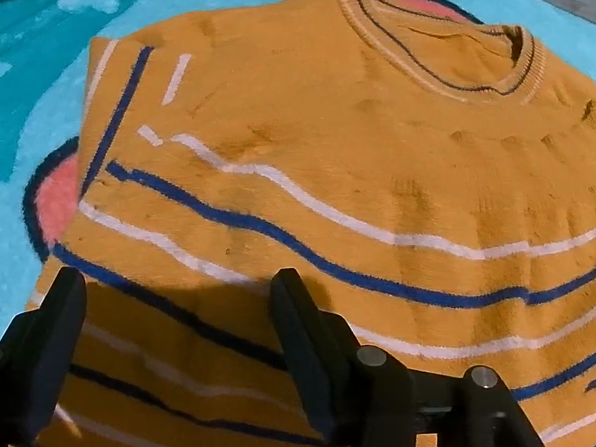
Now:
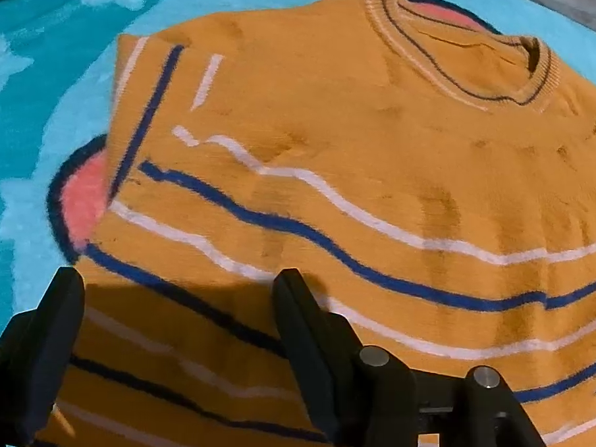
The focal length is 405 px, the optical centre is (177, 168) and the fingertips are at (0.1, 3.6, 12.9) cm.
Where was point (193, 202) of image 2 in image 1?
[157, 201]
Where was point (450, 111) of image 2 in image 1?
[428, 103]
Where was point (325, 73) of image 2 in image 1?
[297, 69]
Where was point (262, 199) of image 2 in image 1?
[226, 197]
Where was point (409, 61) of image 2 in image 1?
[385, 54]
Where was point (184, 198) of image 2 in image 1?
[147, 197]
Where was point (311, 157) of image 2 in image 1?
[279, 154]
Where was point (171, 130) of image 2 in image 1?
[137, 131]
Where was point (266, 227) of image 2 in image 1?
[229, 225]
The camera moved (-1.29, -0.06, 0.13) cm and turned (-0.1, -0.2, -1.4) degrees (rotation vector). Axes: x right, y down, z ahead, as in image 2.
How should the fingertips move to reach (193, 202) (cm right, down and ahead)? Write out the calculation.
In image 1: (157, 201)
Lens distortion: small
Without the rotation = (157, 201) rotated by (0.1, 0.2, 1.4) degrees = (158, 200)
Disparity in x = 158 - 193 = -35 px
Pixels from centre = 158 - 177 = -19 px
Depth = (focal length × move right - pixels from centre × move ahead) / disparity = (405 × (-1.29) - (-19) × 0.13) / (-35) = (-522.45 - (-2.47)) / (-35) = -519.98 / (-35) = 14.9 cm
Right of the camera = (x - centre x) × depth / focal length = (193 - 177) × 14.9 / 405 = 0.6 cm
Down from the camera = (y - centre y) × depth / focal length = (202 - 168) × 14.9 / 405 = 1.3 cm
Offset = (right, down, depth) - fingertips = (0.6, 1.3, 14.9) - (0.1, 3.6, 12.9) = (0.5, -2.3, 2.0) cm
Between the fingers? no
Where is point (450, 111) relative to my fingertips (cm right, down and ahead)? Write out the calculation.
In image 1: (428, 103)
Lens distortion: too large to triangulate
Depth ≈ 16.4 cm
Right of the camera ≈ 13.3 cm
Down from the camera ≈ -2.8 cm
Offset = (right, down, depth) - fingertips = (13.3, -2.8, 16.4) - (0.1, 3.6, 12.9) = (13.2, -6.4, 3.5) cm
Between the fingers? no
